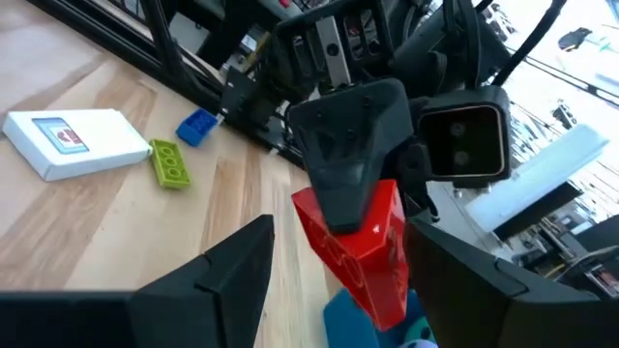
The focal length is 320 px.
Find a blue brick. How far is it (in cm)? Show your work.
Pixel: (198, 124)
Endpoints: (187, 118), (206, 134)
Size in the image = sqrt((206 - 187)**2 + (134 - 118)**2) = 25 px
Physical size ~ 3.2 cm
Depth = focal length * physical size / size in the image = 320 * 3.2 / 25 = 41.0 cm
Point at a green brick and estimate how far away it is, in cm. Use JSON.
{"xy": [172, 175], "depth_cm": 33.6}
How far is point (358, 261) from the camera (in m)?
0.099
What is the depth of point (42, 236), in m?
0.224
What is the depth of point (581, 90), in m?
3.615
